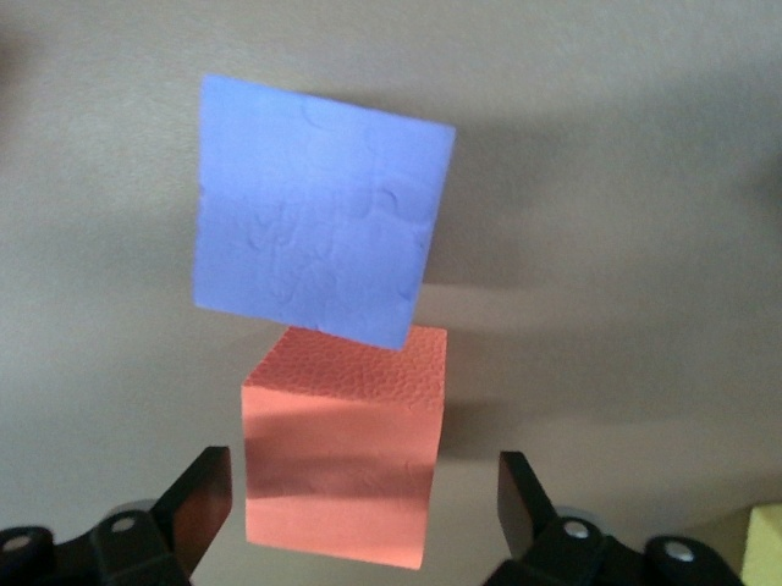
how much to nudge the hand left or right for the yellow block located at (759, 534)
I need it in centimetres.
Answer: 16 cm right
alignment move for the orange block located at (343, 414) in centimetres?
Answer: 0 cm left / 3 cm up
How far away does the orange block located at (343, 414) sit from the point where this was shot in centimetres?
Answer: 13 cm
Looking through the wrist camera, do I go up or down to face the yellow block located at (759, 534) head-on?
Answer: down
